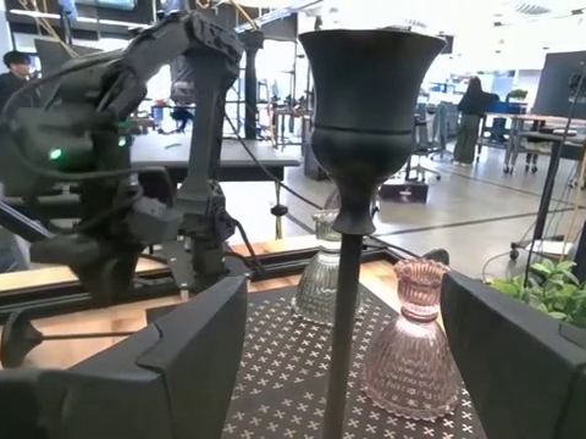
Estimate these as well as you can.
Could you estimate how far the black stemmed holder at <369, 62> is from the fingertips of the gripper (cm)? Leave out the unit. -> 5.9
